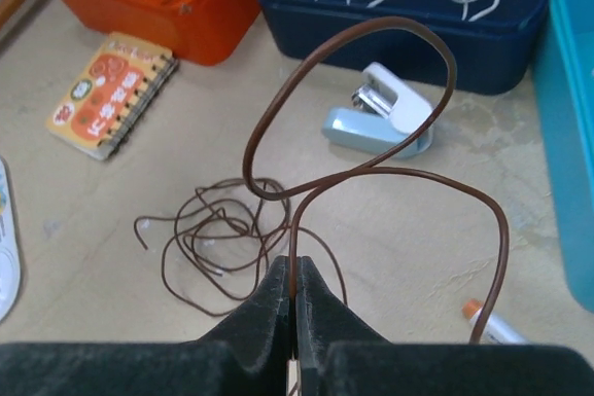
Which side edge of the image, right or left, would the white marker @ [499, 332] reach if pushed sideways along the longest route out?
Left.

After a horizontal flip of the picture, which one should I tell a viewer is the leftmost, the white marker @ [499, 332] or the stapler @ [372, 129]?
The white marker.

